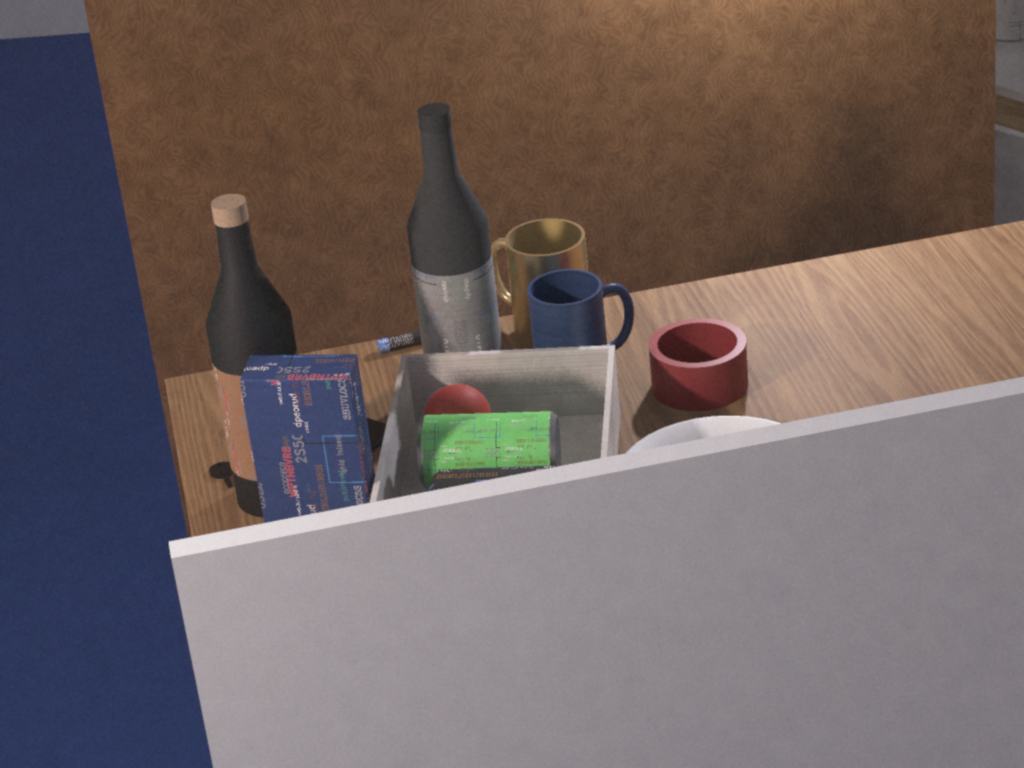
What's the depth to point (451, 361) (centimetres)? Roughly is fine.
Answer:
about 230 centimetres
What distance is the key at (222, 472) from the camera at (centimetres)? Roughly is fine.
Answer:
about 229 centimetres
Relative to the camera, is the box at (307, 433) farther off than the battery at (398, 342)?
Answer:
no
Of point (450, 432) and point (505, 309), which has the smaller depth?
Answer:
point (450, 432)
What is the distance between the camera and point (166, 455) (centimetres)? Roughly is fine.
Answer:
about 407 centimetres
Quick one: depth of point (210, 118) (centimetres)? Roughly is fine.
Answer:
about 260 centimetres
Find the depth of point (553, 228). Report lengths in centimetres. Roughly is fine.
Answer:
about 244 centimetres
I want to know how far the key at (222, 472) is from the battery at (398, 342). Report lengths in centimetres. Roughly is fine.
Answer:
about 26 centimetres
